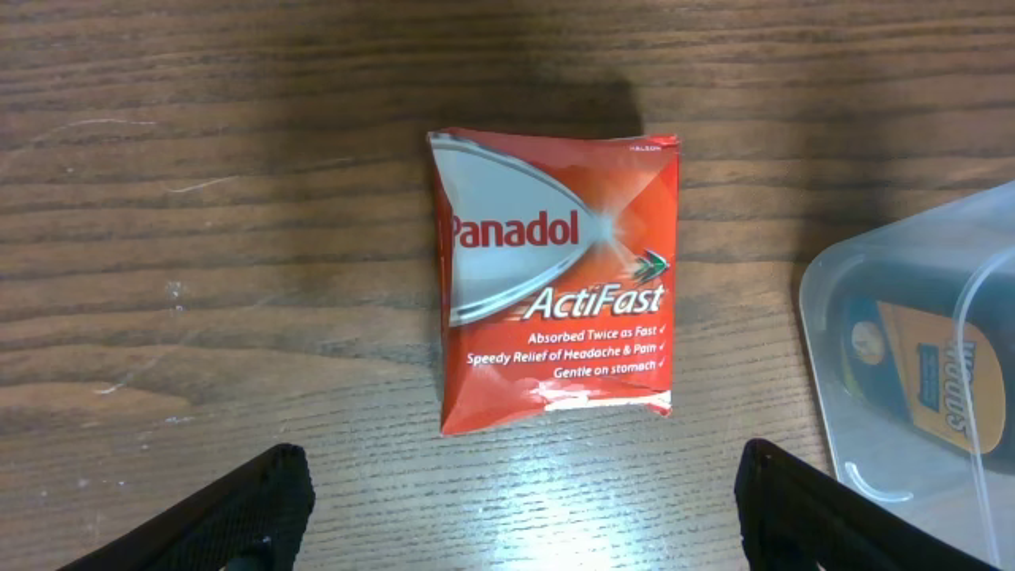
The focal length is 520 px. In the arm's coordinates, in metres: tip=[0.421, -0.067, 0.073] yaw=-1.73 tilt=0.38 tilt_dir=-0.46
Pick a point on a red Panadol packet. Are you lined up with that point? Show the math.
Red Panadol packet: pixel (555, 205)
Spot straight below the gripper: (487, 393)
Gap right in the image ≈ 0.018 m
Gap up in the image ≈ 0.052 m
Image right, in the arm's axes = (cos(yaw), sin(yaw)) = (cos(-1.73), sin(-1.73)) = (-0.159, -0.987)
Image up, in the arm's axes = (-sin(yaw), cos(yaw)) = (0.987, -0.159)
Move = gap right × image right + gap up × image up = 0.018 × (-0.159, -0.987) + 0.052 × (0.987, -0.159) = (0.048, -0.026) m
Goal = tip + move = (0.421, -0.067) + (0.048, -0.026) = (0.469, -0.093) m
Distance to move = √(0.048² + (-0.026)²) = 0.055 m
Lined up (within 0.02 m)? 0.055 ≥ 0.02, so no
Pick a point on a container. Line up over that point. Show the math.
Container: pixel (907, 287)
Spot straight below the gripper: (487, 393)
Gap right in the image ≈ 0.121 m
Gap up in the image ≈ 0.030 m
Image right, in the arm's axes = (cos(yaw), sin(yaw)) = (cos(-1.73), sin(-1.73)) = (-0.159, -0.987)
Image up, in the arm's axes = (-sin(yaw), cos(yaw)) = (0.987, -0.159)
Move = gap right × image right + gap up × image up = 0.121 × (-0.159, -0.987) + 0.030 × (0.987, -0.159) = (0.010, -0.124) m
Goal = tip + move = (0.421, -0.067) + (0.010, -0.124) = (0.431, -0.191) m
Distance to move = √(0.010² + (-0.124)²) = 0.124 m
Lined up to begin with (within 0.02 m)? 0.124 ≥ 0.02, so no
